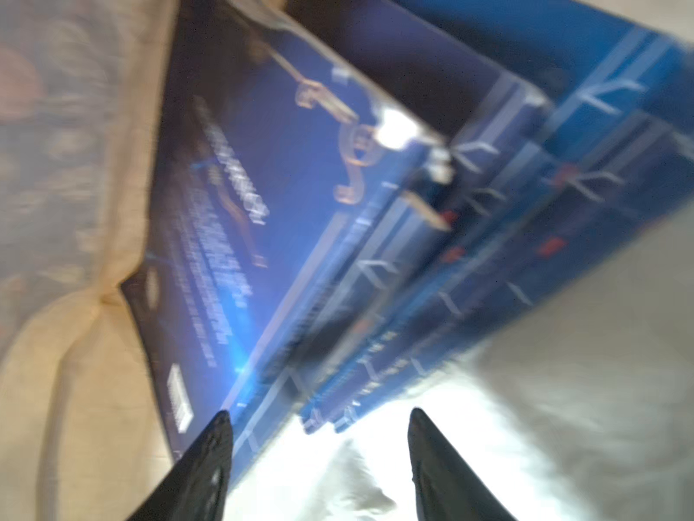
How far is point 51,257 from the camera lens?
149 mm

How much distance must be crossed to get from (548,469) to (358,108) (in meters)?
0.115

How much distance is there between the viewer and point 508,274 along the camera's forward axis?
10.7 centimetres

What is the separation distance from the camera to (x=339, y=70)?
80mm

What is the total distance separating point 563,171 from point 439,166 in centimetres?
5.0

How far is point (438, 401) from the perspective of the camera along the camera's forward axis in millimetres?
124

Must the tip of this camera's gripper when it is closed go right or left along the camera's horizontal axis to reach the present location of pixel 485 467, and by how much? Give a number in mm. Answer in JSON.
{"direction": "right", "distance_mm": 57}

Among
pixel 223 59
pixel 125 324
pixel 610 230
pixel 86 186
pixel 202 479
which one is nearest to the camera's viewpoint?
pixel 202 479

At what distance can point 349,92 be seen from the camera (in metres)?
0.079

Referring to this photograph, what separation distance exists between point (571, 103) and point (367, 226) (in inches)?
2.78

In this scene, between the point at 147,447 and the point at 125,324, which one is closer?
the point at 147,447

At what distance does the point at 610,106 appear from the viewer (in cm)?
8.8

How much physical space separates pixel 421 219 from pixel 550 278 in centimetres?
5.5

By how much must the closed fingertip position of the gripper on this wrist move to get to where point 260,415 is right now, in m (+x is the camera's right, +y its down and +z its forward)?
(-0.028, 0.010, 0.024)

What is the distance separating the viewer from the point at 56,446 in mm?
153

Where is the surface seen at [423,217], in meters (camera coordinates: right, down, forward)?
(0.019, -0.010, 0.075)

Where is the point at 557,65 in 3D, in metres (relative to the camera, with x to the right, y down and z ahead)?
(0.062, -0.054, 0.093)

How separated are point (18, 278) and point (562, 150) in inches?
9.64

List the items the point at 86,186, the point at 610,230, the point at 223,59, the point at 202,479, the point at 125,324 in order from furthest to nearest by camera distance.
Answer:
the point at 125,324, the point at 86,186, the point at 223,59, the point at 610,230, the point at 202,479

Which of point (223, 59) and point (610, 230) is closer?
point (610, 230)

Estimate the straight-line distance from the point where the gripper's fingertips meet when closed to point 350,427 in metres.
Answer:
0.066

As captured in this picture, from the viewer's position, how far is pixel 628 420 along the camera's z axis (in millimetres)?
86

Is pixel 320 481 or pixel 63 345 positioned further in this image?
pixel 63 345

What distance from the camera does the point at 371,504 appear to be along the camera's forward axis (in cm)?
13.1

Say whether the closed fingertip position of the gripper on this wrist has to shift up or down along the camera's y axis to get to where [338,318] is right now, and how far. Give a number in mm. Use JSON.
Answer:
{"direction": "up", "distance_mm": 33}

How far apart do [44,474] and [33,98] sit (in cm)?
17.9

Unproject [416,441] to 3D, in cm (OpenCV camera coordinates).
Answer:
(2.0, 5.0, 8.9)
